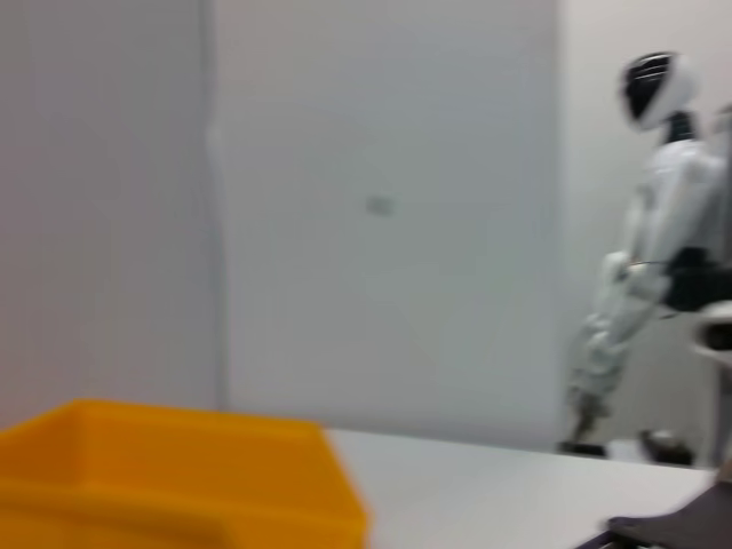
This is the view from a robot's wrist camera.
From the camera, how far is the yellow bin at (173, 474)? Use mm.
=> About 479mm.
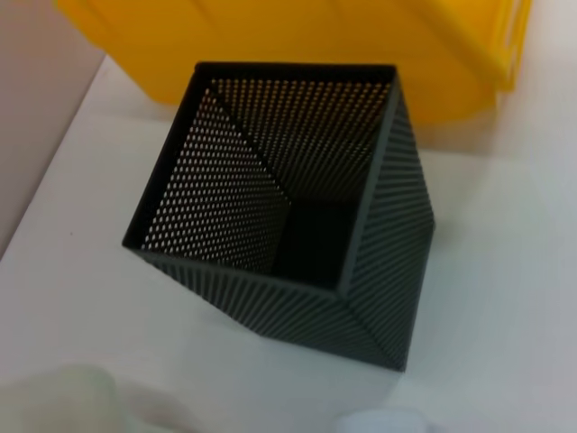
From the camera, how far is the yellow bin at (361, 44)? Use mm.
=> About 221mm.
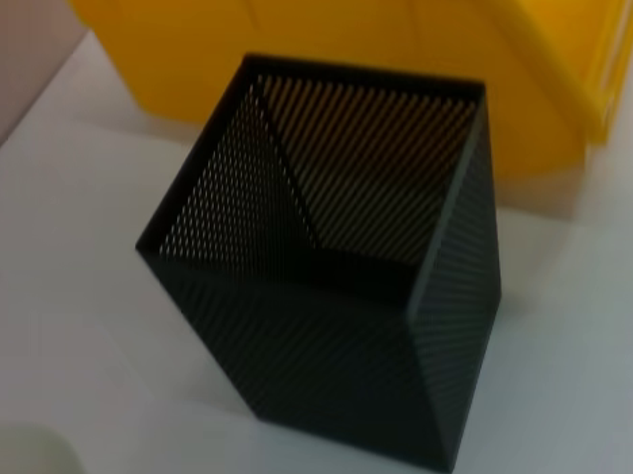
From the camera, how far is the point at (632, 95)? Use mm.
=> About 338mm.
